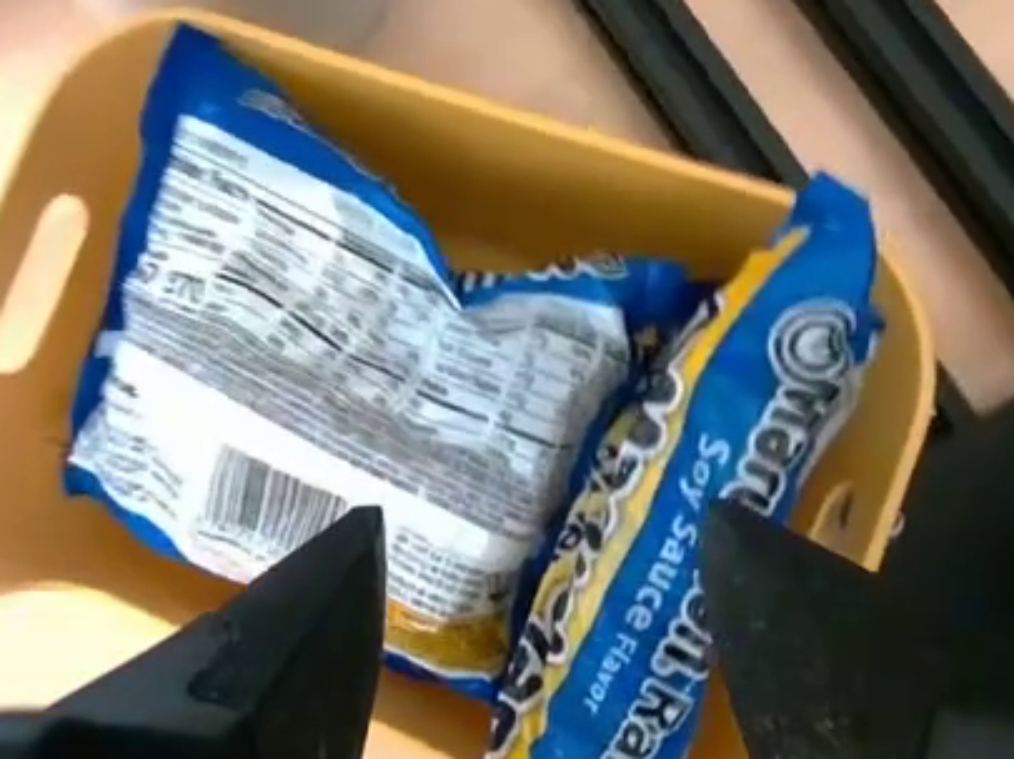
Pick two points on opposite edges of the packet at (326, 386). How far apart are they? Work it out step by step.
True span ≈ 9.0 cm
Edge pixels: (232, 579), (412, 212)
Span in pixels = sqrt((412 - 232)^2 + (579 - 212)^2) = 409 px
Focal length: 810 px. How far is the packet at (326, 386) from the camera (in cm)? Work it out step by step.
Depth = focal length * true span / span in pixels = 810 * 9.0 / 409 = 17.8 cm
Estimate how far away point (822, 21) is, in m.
0.240
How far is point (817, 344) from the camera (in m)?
0.130
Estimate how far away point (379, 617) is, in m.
0.094
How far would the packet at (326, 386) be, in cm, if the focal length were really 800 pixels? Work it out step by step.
Depth = focal length * true span / span in pixels = 800 * 9.0 / 409 = 17.6 cm
